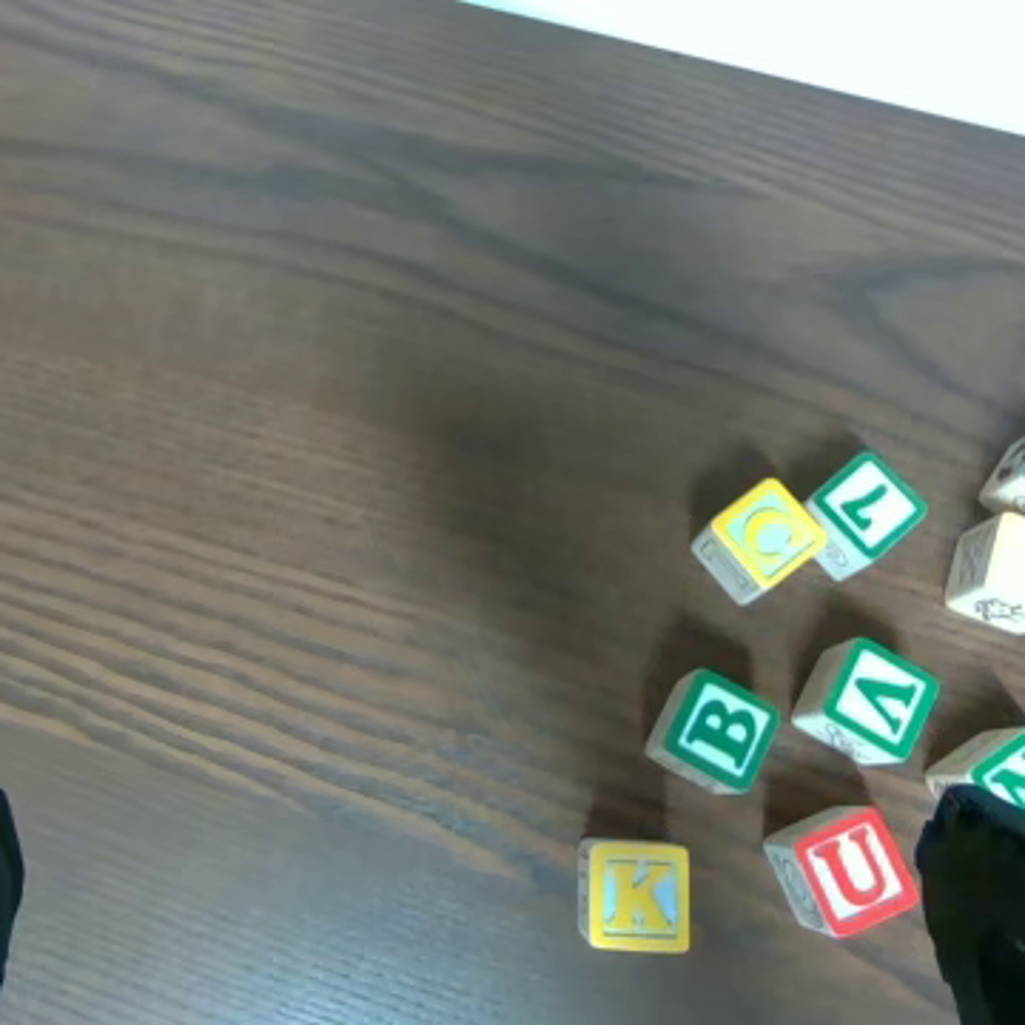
Edge to edge, how wide is the cube at pixel 849,886 (centimetres)? Answer: Approx. 3.8cm.
Give me the depth of the block at pixel 1020,559. Report lengths in centimetres. Answer: Approx. 30.8cm.
How far off is the cube at pixel 849,886 from whoever took this picture (centimetres)? Answer: Approx. 27.8cm.
Tell me the distance between the cube at pixel 849,886 and the block at pixel 1020,559. Report lengths in centimetres. Answer: Approx. 12.4cm.
